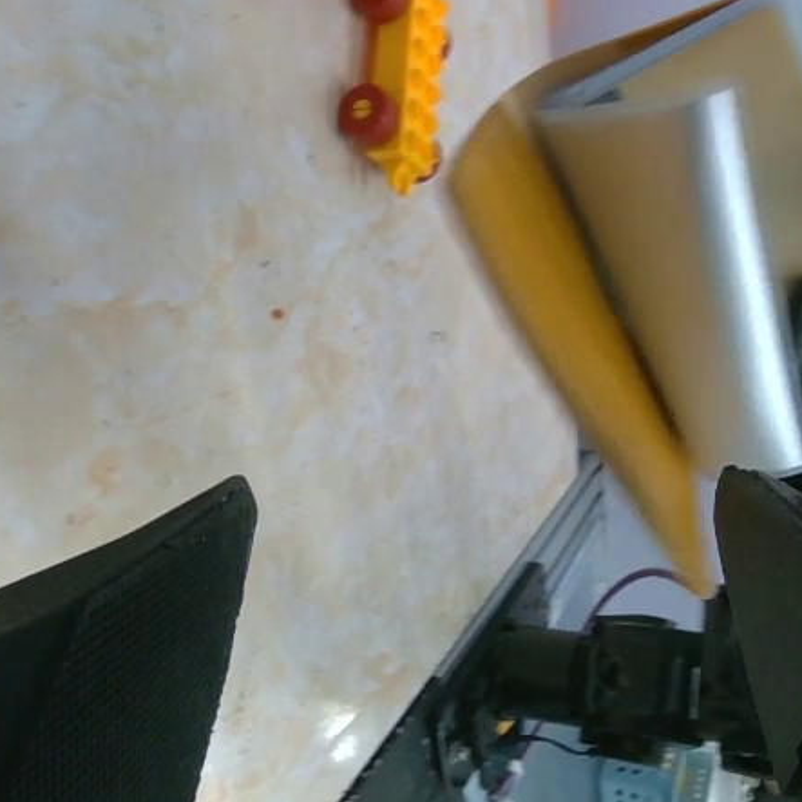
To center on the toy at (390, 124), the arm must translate left.
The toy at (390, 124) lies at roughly 369 mm from the camera.
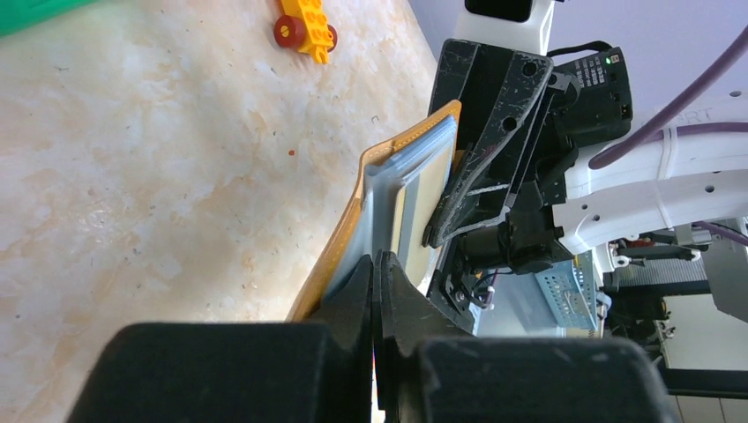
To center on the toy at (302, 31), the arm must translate left.
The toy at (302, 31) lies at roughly 337 mm from the camera.
